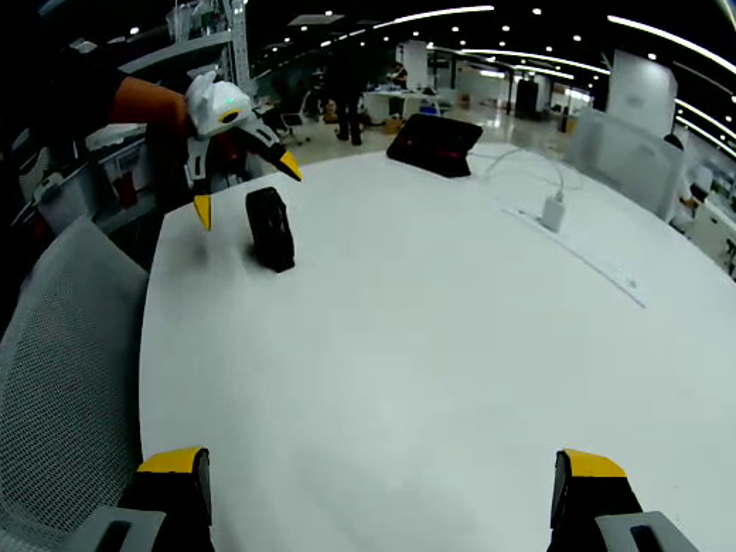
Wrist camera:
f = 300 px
Judging by eye, the point at 295,329 is 0.277 meters from the camera.
The depth at the point at 384,275 is 0.335 meters.
The point at 375,95 is at a depth of 3.888 meters.
The point at 384,275 and the point at 462,391 sit about 0.160 meters from each other.
The distance from the camera to the point at 450,348 is 0.251 meters.
Judging by eye, the point at 462,391 is 0.216 meters from the camera.
